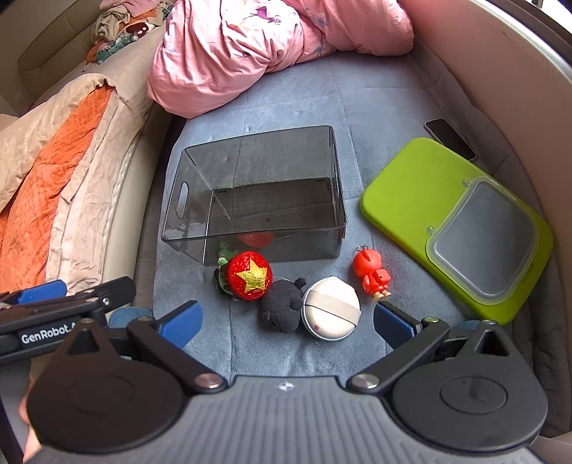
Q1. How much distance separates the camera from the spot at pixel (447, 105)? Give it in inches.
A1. roughly 21.9 inches

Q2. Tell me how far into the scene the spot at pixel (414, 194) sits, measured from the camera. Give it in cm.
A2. roughly 45.7 centimeters

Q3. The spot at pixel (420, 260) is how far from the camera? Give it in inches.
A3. roughly 16.7 inches

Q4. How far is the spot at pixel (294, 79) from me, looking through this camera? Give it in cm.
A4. roughly 72.6 centimeters

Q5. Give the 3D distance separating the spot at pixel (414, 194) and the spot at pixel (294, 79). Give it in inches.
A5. roughly 21.7 inches

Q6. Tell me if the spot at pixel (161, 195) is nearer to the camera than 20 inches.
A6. no

